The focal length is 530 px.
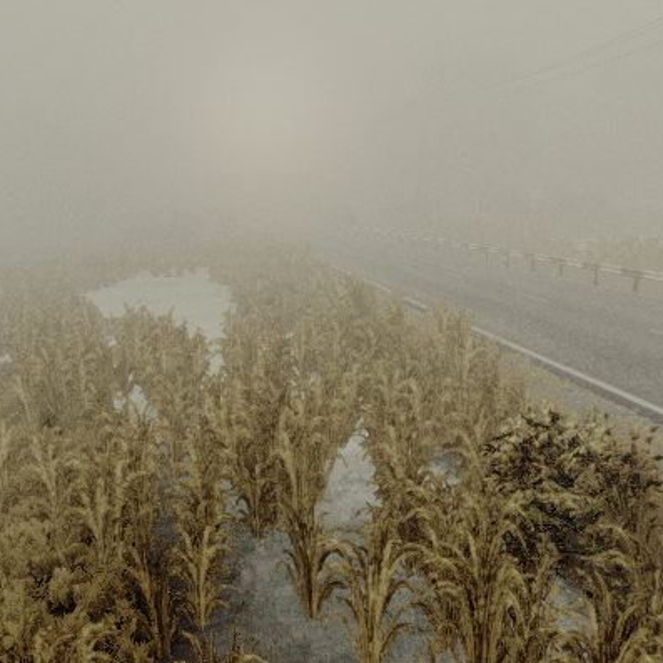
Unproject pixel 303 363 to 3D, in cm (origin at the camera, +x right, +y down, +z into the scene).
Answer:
(-78, 77, 1305)

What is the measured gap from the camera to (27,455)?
9411 millimetres

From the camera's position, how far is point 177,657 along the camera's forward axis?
5.66m

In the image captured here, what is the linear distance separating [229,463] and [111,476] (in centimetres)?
269

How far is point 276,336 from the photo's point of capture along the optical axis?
564 inches

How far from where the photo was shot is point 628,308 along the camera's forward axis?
59.5 feet

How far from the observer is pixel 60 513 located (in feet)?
24.2

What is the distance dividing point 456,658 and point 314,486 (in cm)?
359

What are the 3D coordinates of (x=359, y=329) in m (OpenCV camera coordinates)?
(0.59, -0.05, 13.20)

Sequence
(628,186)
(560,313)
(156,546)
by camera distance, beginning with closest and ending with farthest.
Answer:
(156,546), (560,313), (628,186)

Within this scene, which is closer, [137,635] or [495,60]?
[137,635]

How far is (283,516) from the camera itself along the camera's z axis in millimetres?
8227

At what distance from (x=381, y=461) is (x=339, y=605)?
1963 millimetres

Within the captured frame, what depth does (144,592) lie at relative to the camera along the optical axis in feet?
17.7

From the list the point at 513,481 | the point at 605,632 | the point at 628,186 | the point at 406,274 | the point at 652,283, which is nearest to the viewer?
the point at 605,632

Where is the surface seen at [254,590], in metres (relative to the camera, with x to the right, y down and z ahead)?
(-1.00, 3.24, 6.69)

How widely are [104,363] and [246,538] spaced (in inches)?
246

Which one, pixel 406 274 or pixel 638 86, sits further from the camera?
pixel 638 86

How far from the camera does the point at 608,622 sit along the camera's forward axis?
438 centimetres

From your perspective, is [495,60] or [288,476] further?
[495,60]

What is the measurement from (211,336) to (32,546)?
1421cm
